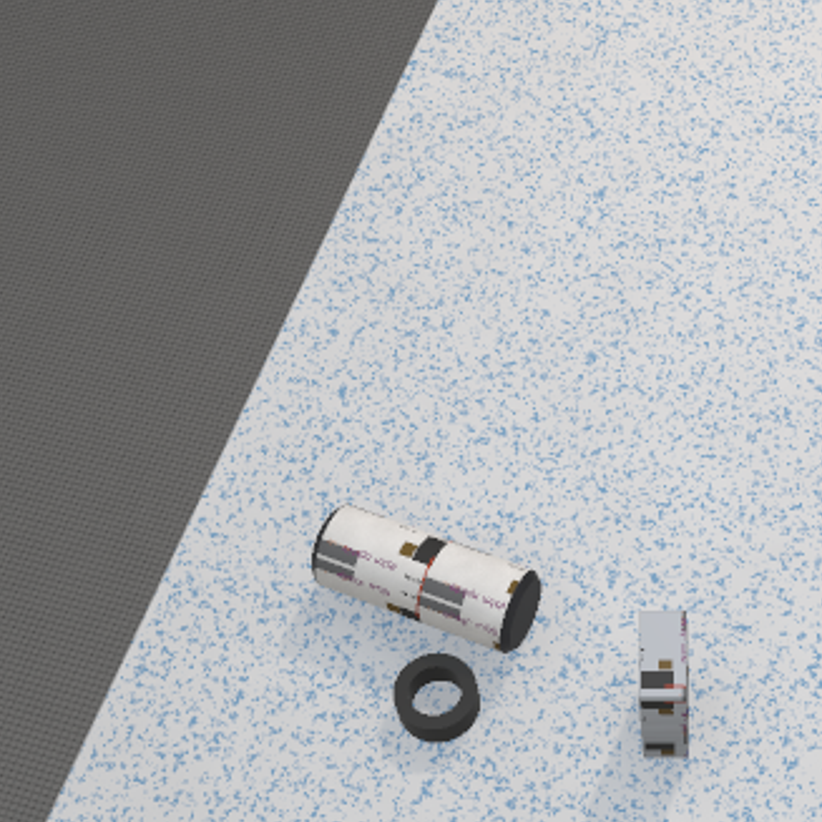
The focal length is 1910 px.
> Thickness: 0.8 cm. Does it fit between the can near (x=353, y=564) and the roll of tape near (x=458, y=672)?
Yes
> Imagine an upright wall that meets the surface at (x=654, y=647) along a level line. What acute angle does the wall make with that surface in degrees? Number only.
89
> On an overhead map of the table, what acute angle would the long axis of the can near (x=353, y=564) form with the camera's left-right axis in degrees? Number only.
27
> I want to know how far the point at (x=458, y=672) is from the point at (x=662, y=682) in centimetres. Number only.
14.4
